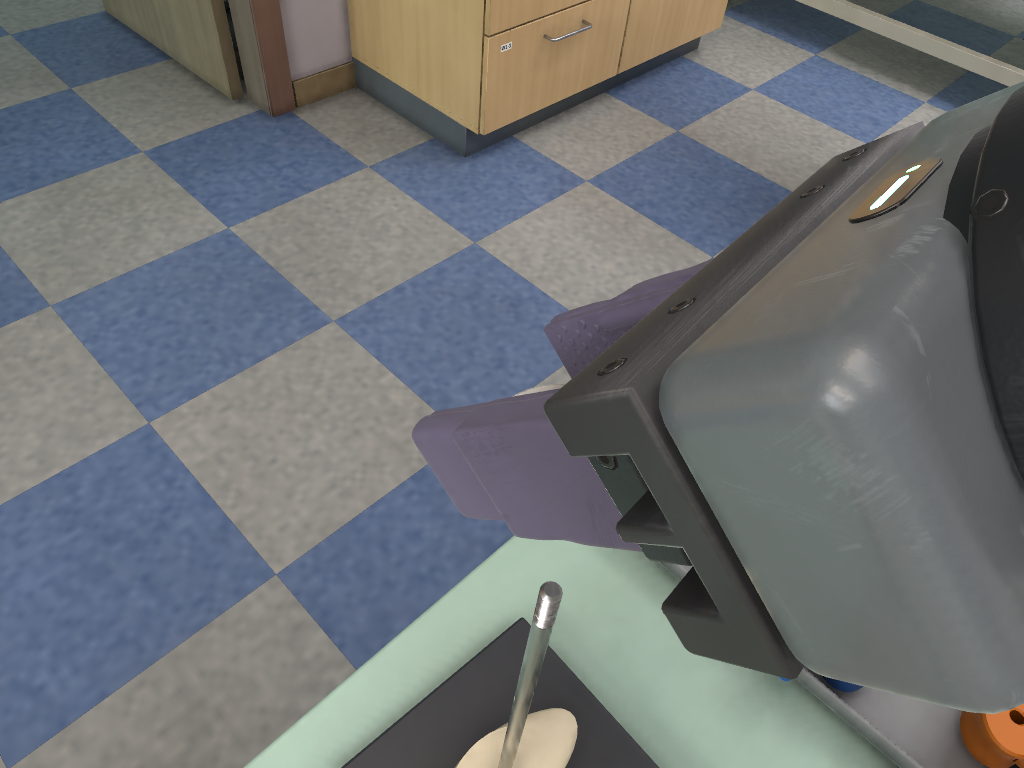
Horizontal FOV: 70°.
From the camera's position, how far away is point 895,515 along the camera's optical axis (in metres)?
0.07

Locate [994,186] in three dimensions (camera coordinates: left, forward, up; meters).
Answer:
(-0.051, 0.078, 0.021)

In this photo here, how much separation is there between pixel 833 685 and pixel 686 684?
3.31 inches

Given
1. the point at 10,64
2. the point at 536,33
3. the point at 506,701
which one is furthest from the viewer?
the point at 10,64

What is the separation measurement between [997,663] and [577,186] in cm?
215.8

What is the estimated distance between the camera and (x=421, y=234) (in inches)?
76.59

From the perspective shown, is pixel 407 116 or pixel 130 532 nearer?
pixel 130 532

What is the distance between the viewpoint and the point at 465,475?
17.5 centimetres

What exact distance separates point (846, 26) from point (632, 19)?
131.6cm

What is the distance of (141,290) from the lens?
173.1cm

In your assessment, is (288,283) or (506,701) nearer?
(506,701)

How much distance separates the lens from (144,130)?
216.4 centimetres

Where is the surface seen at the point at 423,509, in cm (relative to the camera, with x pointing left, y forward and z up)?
(16.9, 140.4, -23.9)

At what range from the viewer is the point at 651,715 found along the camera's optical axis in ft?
1.36

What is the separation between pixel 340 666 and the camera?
1.20 metres

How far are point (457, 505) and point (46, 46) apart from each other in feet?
9.69

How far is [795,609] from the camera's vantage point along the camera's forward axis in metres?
0.09

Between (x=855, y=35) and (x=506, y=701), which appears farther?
(x=855, y=35)

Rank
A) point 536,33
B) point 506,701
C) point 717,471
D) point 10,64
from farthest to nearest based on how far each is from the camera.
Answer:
point 10,64 → point 536,33 → point 506,701 → point 717,471

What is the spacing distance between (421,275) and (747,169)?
43.95 inches

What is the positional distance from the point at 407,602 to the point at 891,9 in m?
3.32

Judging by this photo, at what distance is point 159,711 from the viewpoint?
44.75 inches

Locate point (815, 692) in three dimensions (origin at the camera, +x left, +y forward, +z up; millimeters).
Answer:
(-174, 423, -177)
